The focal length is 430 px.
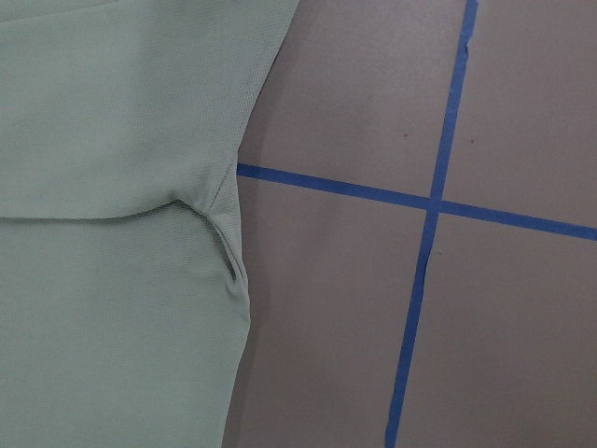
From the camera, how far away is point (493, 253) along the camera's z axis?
35.4 centimetres

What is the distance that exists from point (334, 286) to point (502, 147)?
0.179 m

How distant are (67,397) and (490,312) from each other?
0.349m

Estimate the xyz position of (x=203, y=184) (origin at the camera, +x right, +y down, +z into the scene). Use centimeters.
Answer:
(-7.5, -3.0, 33.8)

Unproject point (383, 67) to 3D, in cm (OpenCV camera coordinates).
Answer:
(6.9, -12.7, 35.3)

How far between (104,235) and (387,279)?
9.10 inches

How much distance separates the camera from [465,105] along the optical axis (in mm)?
354

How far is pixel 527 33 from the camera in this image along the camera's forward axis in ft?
1.164

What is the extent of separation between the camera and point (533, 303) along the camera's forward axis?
0.354 meters

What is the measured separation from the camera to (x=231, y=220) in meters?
0.339

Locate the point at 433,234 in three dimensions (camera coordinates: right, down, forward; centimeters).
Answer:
(10.9, 1.0, 35.3)

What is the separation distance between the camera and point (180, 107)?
1.132 feet

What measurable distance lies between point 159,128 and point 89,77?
71mm

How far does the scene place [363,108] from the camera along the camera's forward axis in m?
0.352

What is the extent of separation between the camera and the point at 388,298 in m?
0.352

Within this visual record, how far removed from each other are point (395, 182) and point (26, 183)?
0.296 m

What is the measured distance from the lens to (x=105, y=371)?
346mm

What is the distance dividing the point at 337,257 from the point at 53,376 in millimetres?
248
